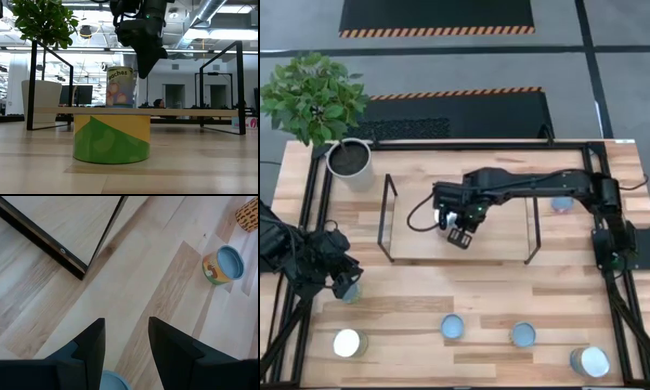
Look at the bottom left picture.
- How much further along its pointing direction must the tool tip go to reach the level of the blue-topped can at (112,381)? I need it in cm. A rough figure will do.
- 3cm
